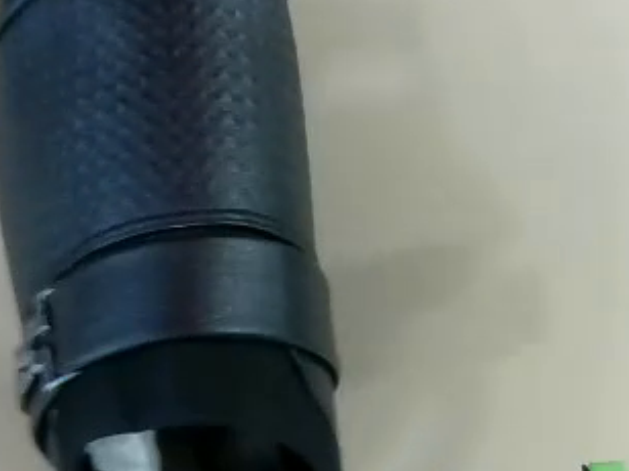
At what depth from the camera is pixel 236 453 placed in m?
0.16

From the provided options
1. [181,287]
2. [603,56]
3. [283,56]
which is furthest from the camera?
[603,56]

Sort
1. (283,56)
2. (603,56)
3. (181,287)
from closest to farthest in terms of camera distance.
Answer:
(181,287)
(283,56)
(603,56)

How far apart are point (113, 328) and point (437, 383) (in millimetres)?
143

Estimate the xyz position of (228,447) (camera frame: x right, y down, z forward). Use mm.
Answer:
(-20, 48, 164)

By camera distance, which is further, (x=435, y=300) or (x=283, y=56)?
(x=435, y=300)

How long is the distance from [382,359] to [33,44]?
0.501 ft

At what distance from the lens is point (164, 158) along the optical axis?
0.16m

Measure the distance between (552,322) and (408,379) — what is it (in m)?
0.06

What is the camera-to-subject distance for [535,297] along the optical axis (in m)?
0.26

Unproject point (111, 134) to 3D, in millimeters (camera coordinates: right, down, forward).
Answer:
(-47, -24, 165)

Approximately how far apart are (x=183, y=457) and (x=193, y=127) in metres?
0.07

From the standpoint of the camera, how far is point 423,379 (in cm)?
25.8

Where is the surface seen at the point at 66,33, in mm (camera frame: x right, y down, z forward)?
(-62, -51, 175)

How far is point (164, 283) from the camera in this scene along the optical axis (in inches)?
5.96

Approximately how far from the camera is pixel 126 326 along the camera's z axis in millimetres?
149

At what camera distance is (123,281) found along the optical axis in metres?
0.15

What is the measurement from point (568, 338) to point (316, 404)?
14.1cm

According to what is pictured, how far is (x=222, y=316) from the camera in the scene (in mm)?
151

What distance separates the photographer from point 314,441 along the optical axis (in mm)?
154

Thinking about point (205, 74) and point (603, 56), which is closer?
point (205, 74)

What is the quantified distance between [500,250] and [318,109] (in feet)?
0.26

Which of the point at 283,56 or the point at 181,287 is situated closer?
the point at 181,287
